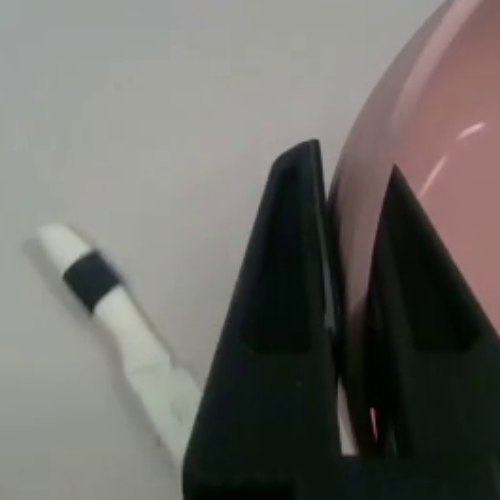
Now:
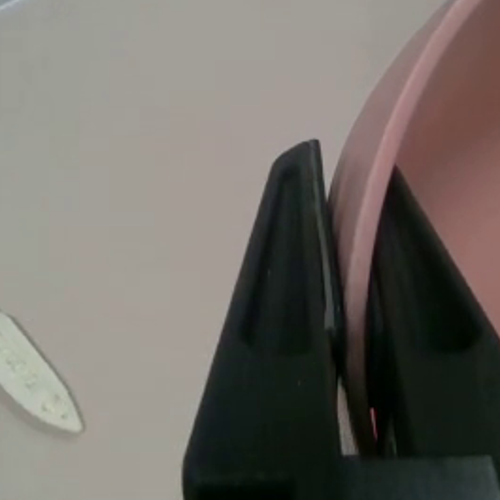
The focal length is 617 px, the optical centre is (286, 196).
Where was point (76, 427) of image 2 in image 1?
out of view
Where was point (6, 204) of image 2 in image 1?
[159, 187]
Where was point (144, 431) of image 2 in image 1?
out of view
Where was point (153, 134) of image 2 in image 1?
[335, 125]
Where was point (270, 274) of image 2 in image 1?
on the gripper
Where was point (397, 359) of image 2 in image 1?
on the gripper
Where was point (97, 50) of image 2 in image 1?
out of view
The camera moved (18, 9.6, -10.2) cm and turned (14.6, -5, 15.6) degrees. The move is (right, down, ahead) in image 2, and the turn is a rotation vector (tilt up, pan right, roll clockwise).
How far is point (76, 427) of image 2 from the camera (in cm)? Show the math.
Match in image 1: out of view, so can't triangulate
Depth by eye: about 31.2 cm
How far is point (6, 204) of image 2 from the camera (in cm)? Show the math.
Match in image 1: (159, 187)
Lens distortion: small
Corrected for the turn = (159, 187) rotated by (-14.6, 5, -15.6) degrees = (234, 373)
Parallax in x = 234 - 6 = 228 px
Pixels from centre = 234 - 286 = -52 px
Depth = (focal length * move right - pixels from centre * move ahead) / parallax = (617 * 18 - (-52) * (-10.2)) / 228 = (11106 - 530.4) / 228 = 10575.6 / 228 = 46.4 cm
